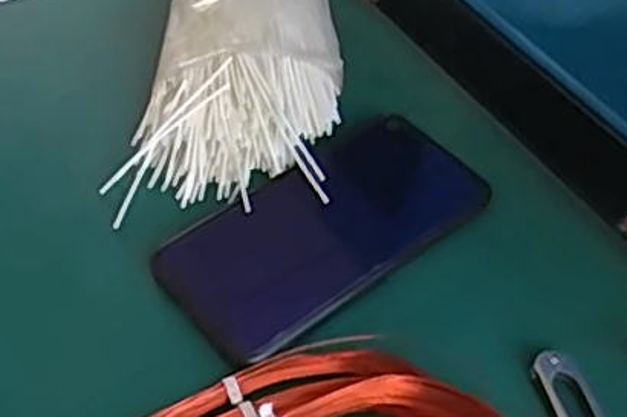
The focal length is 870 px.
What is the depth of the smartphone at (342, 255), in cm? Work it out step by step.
Edge pixels: (190, 319), (441, 145)
Physical span parallel to the image plane ~ 14.8 cm
Apparent span = sqrt((441 - 190)**2 + (319 - 145)**2) = 305 px
Distance = focal length * physical span / apparent span = 870 * 14.8 / 305 = 42.2 cm
